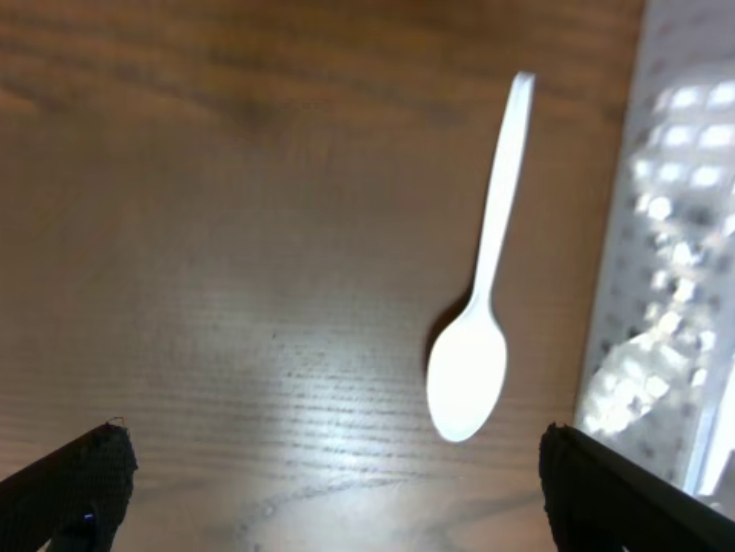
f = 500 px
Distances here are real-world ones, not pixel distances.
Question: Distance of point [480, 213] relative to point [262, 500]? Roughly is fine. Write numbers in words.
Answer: One hundred eighty-four millimetres

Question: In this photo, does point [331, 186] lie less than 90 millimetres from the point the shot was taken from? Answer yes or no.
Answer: No

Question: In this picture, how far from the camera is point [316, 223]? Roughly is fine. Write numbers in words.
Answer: Two hundred twenty-three millimetres

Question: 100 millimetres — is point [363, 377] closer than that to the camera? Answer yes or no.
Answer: No

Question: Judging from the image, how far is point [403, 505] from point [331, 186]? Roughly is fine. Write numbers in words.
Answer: One hundred seventy-four millimetres

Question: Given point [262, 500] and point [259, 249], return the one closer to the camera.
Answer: Point [259, 249]

